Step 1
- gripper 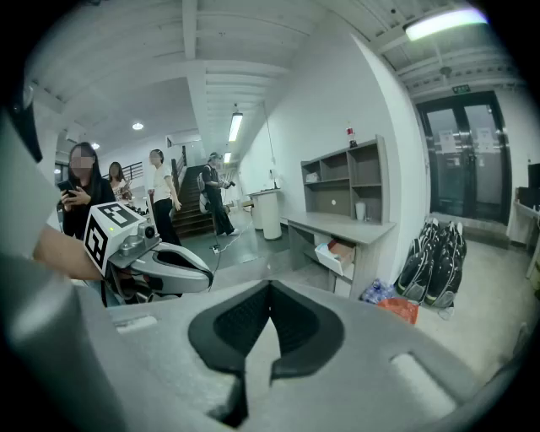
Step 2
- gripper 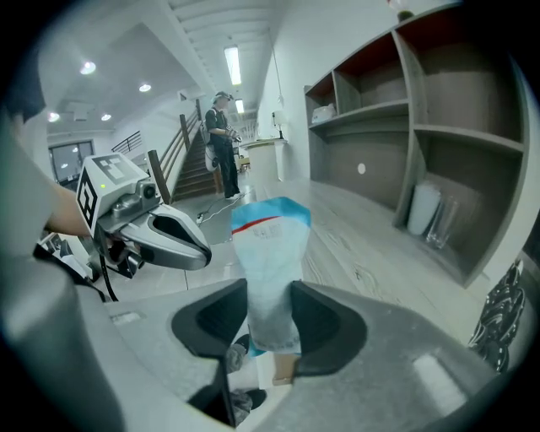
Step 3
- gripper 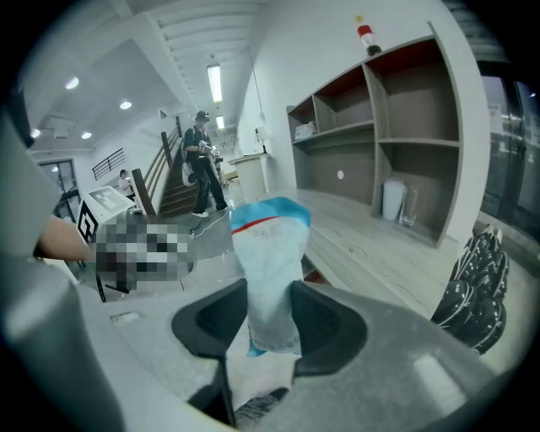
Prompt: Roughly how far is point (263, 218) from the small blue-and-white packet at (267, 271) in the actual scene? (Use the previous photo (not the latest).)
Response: around 0.04m

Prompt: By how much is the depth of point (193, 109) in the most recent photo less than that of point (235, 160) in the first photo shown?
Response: 2.46m

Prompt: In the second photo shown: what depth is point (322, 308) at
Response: around 0.06m

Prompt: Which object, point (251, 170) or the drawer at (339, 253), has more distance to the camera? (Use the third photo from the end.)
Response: point (251, 170)

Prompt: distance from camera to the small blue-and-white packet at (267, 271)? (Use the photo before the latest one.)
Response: around 0.10m

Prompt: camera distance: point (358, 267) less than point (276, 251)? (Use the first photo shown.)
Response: yes

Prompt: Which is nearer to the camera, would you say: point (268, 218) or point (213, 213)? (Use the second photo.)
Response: point (268, 218)

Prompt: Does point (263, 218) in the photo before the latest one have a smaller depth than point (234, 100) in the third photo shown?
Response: yes

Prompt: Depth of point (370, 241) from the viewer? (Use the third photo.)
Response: around 0.31m

